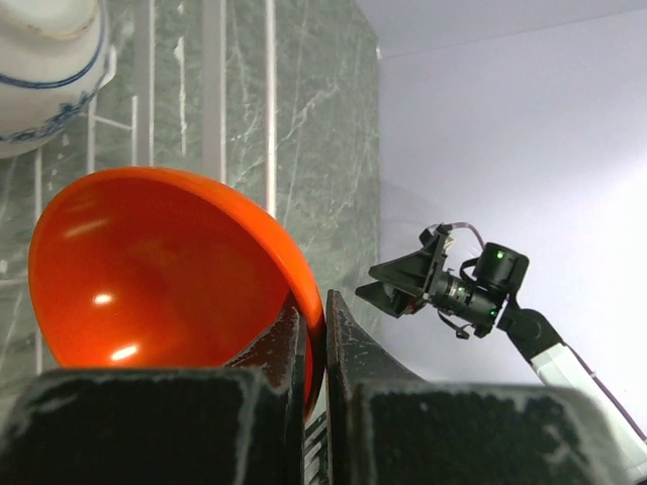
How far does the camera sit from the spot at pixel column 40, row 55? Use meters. 0.136 m
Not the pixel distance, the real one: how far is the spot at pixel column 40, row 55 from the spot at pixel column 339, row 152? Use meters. 0.542 m
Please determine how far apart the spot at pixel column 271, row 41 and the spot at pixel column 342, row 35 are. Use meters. 0.258 m
